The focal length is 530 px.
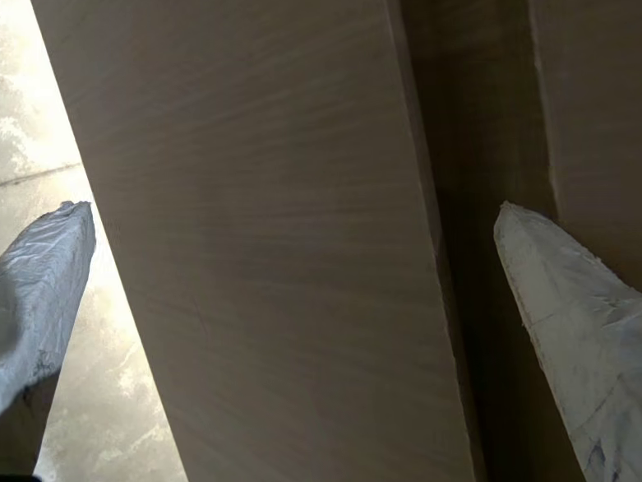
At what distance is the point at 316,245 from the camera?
0.167 metres

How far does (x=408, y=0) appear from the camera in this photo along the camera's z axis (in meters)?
0.136

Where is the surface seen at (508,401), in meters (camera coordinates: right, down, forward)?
(0.048, 0.042, 0.144)

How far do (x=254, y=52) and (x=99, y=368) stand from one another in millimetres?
465

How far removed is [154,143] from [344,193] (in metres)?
0.107

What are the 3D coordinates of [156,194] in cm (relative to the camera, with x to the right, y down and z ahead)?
(-7.5, -2.1, 23.4)

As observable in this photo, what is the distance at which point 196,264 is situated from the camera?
0.739ft

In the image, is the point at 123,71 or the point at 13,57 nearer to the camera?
the point at 123,71

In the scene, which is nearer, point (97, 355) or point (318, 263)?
point (318, 263)

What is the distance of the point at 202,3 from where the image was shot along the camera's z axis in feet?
0.555

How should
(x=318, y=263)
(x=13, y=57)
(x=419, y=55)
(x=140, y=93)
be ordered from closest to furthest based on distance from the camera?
1. (x=419, y=55)
2. (x=318, y=263)
3. (x=140, y=93)
4. (x=13, y=57)

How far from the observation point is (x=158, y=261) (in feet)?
0.829

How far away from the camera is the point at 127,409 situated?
1.790 feet

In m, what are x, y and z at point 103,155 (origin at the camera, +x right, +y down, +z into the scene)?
(-0.114, -0.045, 0.265)

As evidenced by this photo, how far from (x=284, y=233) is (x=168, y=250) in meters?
0.089

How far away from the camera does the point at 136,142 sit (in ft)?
0.764

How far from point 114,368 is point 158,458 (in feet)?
0.402

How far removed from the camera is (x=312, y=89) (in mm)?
148

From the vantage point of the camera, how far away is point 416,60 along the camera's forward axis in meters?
0.131

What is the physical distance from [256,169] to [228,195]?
22 millimetres

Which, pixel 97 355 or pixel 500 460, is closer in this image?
pixel 500 460

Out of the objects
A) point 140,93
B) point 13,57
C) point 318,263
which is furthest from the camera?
point 13,57

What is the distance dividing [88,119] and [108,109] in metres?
0.030
